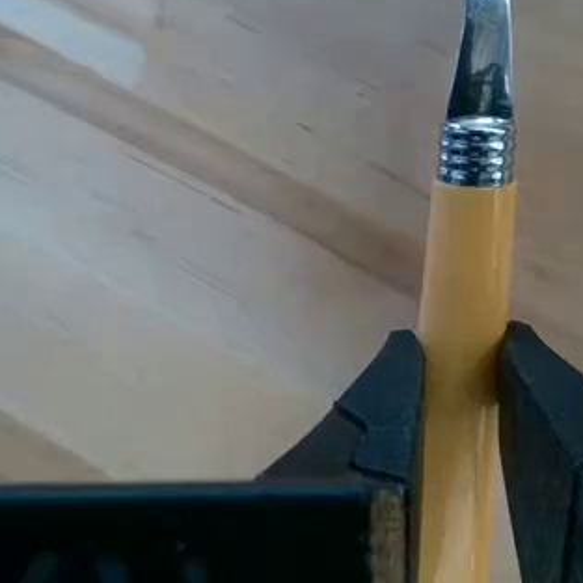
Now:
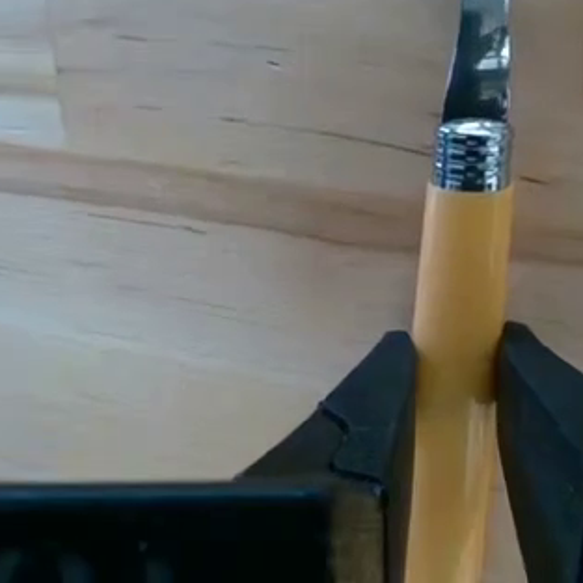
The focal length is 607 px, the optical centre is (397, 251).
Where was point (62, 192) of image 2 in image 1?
[112, 127]
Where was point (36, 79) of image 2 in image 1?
[133, 21]
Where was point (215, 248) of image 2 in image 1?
[238, 228]
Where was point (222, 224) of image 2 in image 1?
[254, 210]
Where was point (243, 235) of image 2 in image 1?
[269, 226]
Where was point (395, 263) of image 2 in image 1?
[401, 299]
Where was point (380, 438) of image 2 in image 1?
on the gripper
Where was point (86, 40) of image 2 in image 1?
[197, 8]
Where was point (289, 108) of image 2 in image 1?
[358, 137]
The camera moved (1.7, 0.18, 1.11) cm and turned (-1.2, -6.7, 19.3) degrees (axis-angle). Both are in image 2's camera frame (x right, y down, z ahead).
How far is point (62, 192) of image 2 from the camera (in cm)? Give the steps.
Same point in image 1: (112, 127)
Lens distortion: small
With the camera's turn undone = (112, 127) rotated by (1.2, 6.7, -19.3) degrees = (167, 206)
Parallax in x = 167 − 62 = 105 px
Pixels from centre = 167 − 397 = -230 px
Depth = (focal length × move right − pixels from centre × move ahead) / parallax = (607 × 1.7 − (-230) × 1.11) / 105 = (1031.9 − (-255.3)) / 105 = 1287.2 / 105 = 12.3 cm
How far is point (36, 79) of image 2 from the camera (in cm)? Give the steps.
Same point in image 1: (133, 21)
Lens distortion: small
With the camera's turn undone = (133, 21) rotated by (1.2, 6.7, -19.3) degrees = (152, 103)
Parallax in x = 152 − 36 = 116 px
Pixels from centre = 152 − 397 = -245 px
Depth = (focal length × move right − pixels from centre × move ahead) / parallax = (607 × 1.7 − (-245) × 1.11) / 116 = (1031.9 − (-271.95)) / 116 = 1303.85 / 116 = 11.2 cm
